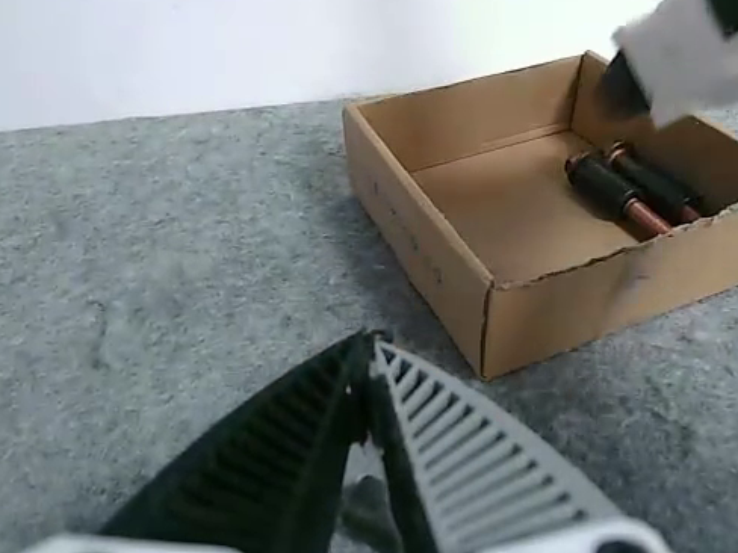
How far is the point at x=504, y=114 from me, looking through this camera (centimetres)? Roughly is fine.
38 cm.

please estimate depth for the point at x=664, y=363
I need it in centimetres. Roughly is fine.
Maybe 26 cm.

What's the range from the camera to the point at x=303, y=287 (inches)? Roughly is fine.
The camera is 12 in from the point at x=303, y=287.

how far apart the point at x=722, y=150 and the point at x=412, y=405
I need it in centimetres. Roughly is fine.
It's about 25 cm.

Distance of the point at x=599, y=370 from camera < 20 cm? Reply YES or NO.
NO

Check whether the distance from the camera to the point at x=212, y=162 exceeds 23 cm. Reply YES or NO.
YES

